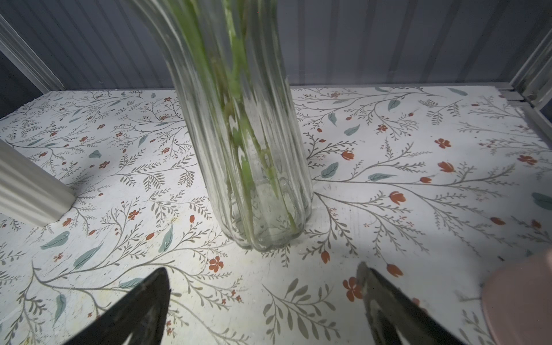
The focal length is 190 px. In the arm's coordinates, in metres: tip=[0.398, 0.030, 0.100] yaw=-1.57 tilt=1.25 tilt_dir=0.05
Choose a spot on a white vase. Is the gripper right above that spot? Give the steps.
White vase: pixel (50, 198)
Where the gripper would land: (282, 316)
Gap right in the picture: about -0.299 m
Gap up in the picture: about 0.119 m
Picture right, in the arm's axes = (cos(yaw), sin(yaw)) = (cos(-1.57), sin(-1.57)) = (0.001, -1.000)
Picture up, in the arm's axes = (-sin(yaw), cos(yaw)) = (1.000, 0.001)
Move = gap right * picture right + gap up * picture up = -0.299 * (0.001, -1.000) + 0.119 * (1.000, 0.001) = (0.119, 0.299) m
Goal = tip + move = (0.398, 0.030) + (0.119, 0.299) = (0.517, 0.329) m
Length of the move = sqrt(0.119^2 + 0.299^2) = 0.322 m
Lined up (within 0.02 m)? 0.322 >= 0.02, so no
